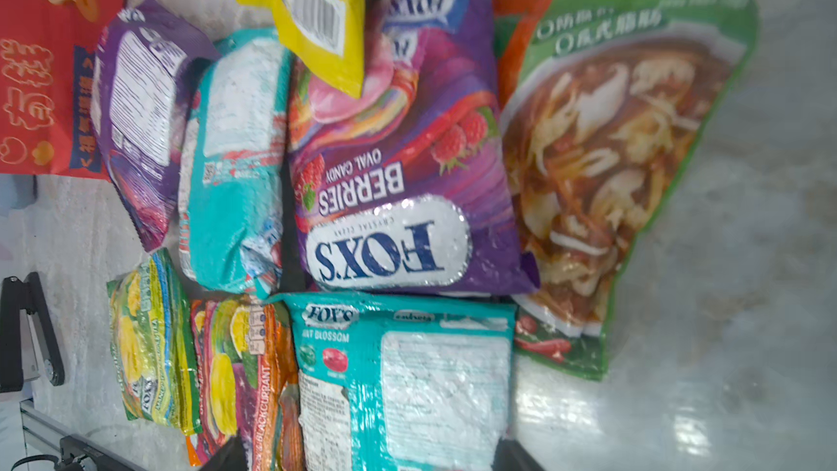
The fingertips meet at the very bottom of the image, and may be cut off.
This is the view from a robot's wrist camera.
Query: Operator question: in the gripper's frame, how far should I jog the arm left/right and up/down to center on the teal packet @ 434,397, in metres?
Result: 0.029 metres to the right, 0.024 metres down
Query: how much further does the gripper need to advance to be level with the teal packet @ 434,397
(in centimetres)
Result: 4.3 centimetres
